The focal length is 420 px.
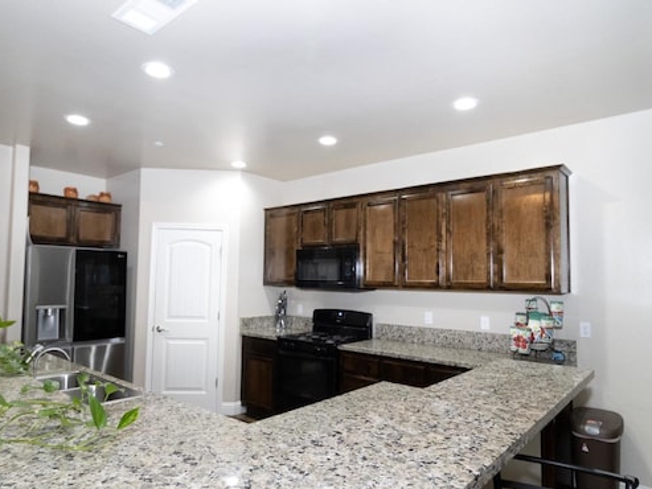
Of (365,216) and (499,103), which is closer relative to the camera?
(499,103)

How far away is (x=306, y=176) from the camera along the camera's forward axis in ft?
16.0

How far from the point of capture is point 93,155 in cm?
423

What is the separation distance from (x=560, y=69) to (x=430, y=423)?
2079mm

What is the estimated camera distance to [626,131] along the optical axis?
2.85 m

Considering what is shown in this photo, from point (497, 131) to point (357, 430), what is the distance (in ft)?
9.10

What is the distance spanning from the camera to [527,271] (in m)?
2.89

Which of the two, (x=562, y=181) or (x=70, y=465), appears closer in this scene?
(x=70, y=465)

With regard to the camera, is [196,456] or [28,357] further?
[28,357]

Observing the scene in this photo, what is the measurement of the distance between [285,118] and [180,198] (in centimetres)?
203

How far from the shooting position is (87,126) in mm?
3427

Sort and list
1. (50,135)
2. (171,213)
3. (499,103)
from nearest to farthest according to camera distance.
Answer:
(499,103)
(50,135)
(171,213)

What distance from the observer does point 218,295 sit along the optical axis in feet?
15.0

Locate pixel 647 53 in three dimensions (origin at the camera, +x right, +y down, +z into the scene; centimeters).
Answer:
(166, -98, 212)

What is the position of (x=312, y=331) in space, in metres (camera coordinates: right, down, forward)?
(-0.13, 0.95, 4.52)

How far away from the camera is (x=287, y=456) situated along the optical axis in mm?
1040

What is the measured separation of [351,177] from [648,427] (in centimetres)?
326

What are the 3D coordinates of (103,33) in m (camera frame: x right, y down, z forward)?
(-1.07, -1.02, 2.14)

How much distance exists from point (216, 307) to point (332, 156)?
2042 millimetres

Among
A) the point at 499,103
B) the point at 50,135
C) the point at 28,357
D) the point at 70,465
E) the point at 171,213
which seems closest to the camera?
the point at 70,465

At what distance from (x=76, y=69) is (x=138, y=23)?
29.0 inches

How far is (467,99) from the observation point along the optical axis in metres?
2.69

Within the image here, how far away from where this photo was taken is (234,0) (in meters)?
1.85
